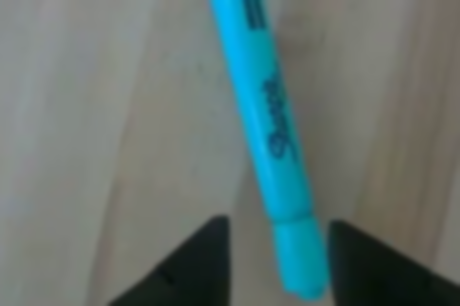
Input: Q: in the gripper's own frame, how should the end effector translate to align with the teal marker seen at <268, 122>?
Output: Move 0.003 m left and 0.022 m up to align with the teal marker seen at <268, 122>.
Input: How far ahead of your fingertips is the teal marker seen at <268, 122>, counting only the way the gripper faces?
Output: 0.034 m along the approach axis.
